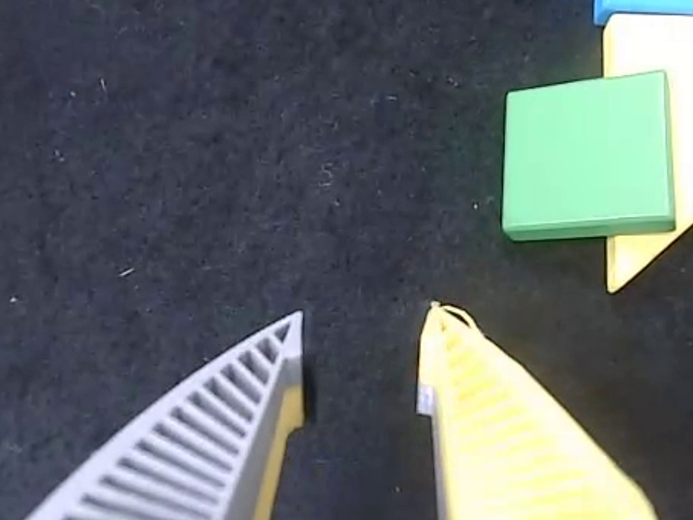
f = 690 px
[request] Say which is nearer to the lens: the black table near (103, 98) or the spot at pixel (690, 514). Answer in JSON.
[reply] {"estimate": "spot at pixel (690, 514)"}
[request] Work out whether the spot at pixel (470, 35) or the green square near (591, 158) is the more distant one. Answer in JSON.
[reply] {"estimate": "spot at pixel (470, 35)"}
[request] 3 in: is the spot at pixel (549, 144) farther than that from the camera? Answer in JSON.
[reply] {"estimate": true}
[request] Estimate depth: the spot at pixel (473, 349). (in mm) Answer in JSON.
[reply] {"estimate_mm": 120}
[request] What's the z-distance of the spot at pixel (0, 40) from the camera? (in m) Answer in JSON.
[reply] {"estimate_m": 0.182}
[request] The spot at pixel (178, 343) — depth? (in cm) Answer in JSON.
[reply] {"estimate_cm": 15.8}
